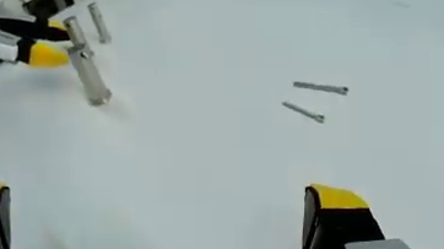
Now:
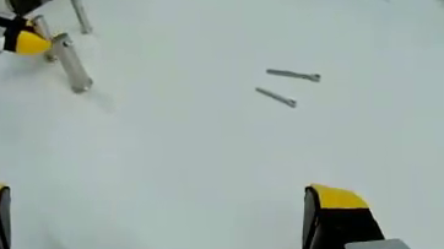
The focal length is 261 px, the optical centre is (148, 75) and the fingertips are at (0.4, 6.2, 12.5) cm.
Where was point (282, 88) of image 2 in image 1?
[310, 102]
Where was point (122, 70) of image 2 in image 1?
[140, 81]
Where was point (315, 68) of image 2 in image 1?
[341, 80]
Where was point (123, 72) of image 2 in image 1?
[141, 84]
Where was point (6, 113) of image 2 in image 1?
[20, 124]
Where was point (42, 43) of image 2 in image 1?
[57, 54]
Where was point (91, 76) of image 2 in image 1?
[109, 88]
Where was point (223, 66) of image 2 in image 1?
[246, 78]
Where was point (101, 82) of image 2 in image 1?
[117, 93]
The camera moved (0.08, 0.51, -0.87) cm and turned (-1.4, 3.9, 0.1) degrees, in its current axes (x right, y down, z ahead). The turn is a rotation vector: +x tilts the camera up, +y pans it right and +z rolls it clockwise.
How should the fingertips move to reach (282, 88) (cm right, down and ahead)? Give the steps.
In image 1: (310, 102)
Lens distortion: too large to triangulate
Depth by eye ≈ 20.6 cm
Right of the camera ≈ 11.6 cm
Down from the camera ≈ 1.1 cm
Offset = (right, down, depth) − fingertips = (11.6, 1.1, 20.6) − (0.4, 6.2, 12.5) = (11.2, -5.1, 8.1) cm
Would the fingertips close on that exact spot? no
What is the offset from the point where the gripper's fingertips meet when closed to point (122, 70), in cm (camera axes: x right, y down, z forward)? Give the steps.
In image 1: (140, 81)
Lens distortion: small
Without the rotation = (140, 81) rotated by (1.4, -3.9, -0.1) degrees = (122, 75)
Parallax in y = 75 − 70 = 5 px, too small to triangulate
Depth by eye ≈ 29.0 cm
Right of the camera = (x − centre x) × depth ÷ focal length = (122 − 148) × 29.0 ÷ 261 = -2.9 cm
Down from the camera = (y − centre y) × depth ÷ focal length = (70 − 75) × 29.0 ÷ 261 = -0.6 cm
Offset = (right, down, depth) − fingertips = (-2.9, -0.6, 29.0) − (0.4, 6.2, 12.5) = (-3.3, -6.8, 16.5) cm
Would the fingertips close on that exact spot? no
